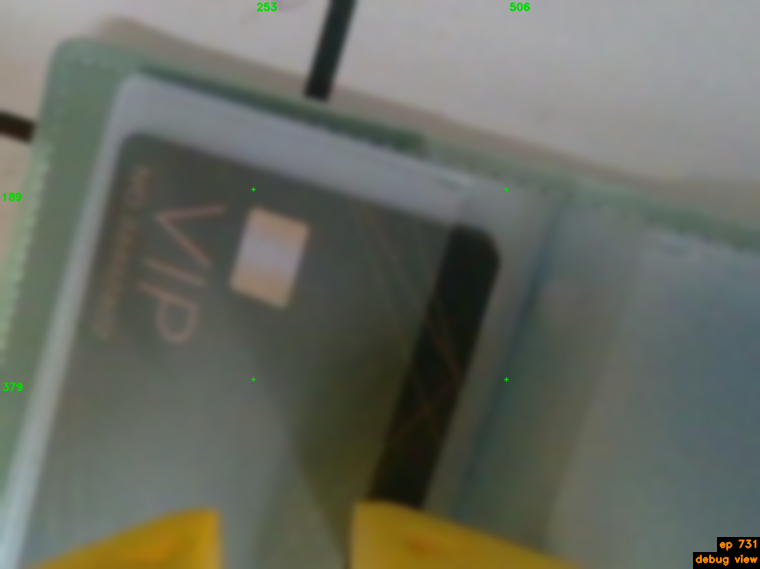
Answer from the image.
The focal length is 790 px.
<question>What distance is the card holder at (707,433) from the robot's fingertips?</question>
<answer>0.048 m</answer>
